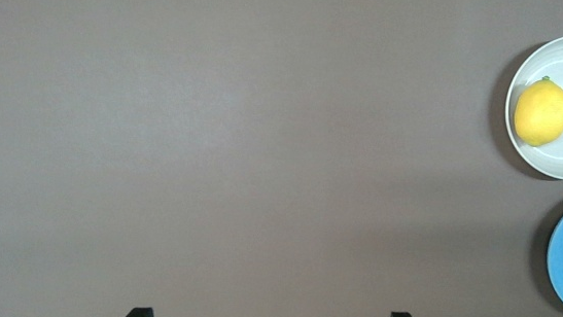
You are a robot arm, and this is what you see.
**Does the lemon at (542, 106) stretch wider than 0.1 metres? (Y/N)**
N.

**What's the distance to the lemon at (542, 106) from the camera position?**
Roughly 50.1 centimetres.

